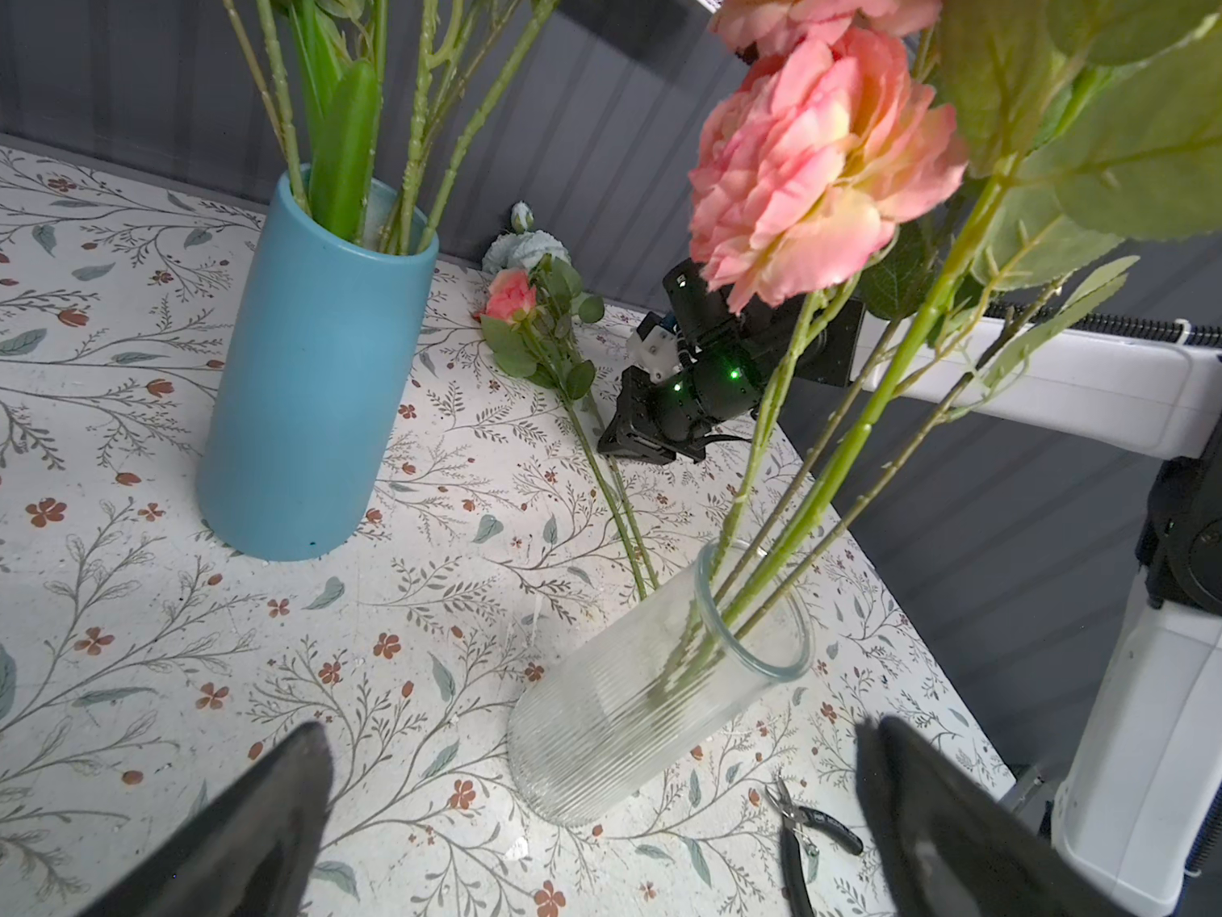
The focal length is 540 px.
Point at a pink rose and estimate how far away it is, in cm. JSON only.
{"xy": [831, 154], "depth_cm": 13.7}
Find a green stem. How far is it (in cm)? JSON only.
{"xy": [546, 0], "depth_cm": 22.2}
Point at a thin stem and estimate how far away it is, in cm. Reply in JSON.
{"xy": [293, 161], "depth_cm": 23.1}
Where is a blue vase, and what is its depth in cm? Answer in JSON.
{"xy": [320, 356], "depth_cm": 25.5}
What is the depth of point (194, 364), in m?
0.403
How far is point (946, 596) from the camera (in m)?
0.724
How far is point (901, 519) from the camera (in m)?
0.774
